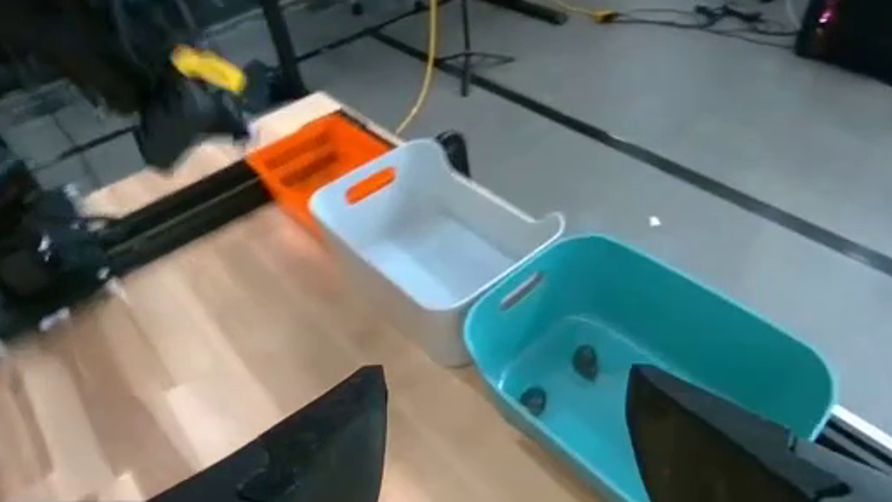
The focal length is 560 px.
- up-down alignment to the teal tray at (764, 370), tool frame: down: 12.3cm
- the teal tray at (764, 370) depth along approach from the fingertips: 23.0cm
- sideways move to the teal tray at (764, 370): right: 18.8cm
